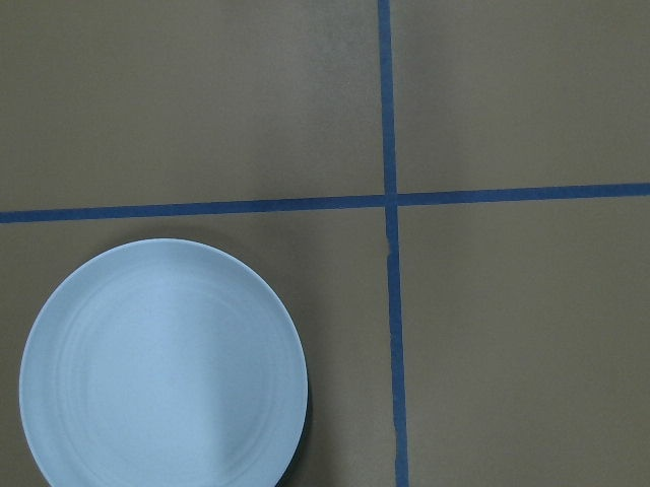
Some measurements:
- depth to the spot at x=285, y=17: 0.408 m
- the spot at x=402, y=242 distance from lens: 0.386 m
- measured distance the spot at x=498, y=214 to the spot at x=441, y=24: 0.168 m
